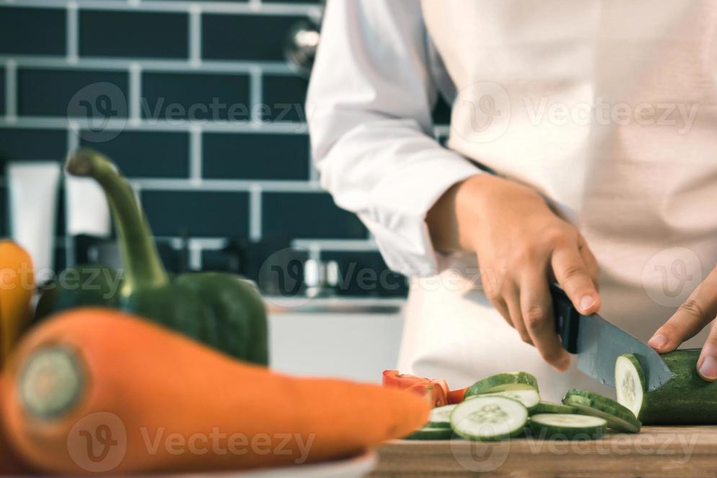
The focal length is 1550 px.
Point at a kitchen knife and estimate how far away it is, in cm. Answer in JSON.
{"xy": [602, 344], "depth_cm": 113.7}
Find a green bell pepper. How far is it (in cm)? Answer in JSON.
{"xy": [153, 285], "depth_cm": 73.4}
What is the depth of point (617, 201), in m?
1.269
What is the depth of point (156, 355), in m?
0.676
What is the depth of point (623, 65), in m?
1.261
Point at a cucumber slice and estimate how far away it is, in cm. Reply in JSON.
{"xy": [604, 409], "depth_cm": 102.9}
